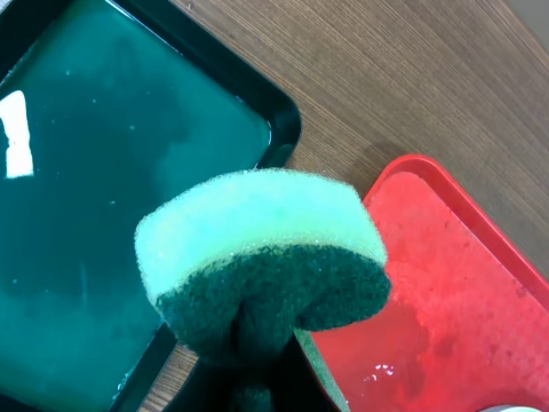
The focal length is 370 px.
Looking at this photo, what's the depth of the spot at pixel x=196, y=97? Measure in cm. Just the number. Answer: 27.5
Looking at this photo, what's the depth of the spot at pixel x=395, y=21? Measure in cm. Just the number. Answer: 35.4
Looking at this photo, what's the depth of the spot at pixel x=367, y=58? Measure in cm. Just the number. Answer: 34.1
Looking at this photo, what's the depth of the spot at pixel x=510, y=303? Measure in cm. Just the number. Answer: 39.2
Looking at this photo, what's the depth of the spot at pixel x=533, y=92? Measure in cm. Just the number. Answer: 42.2
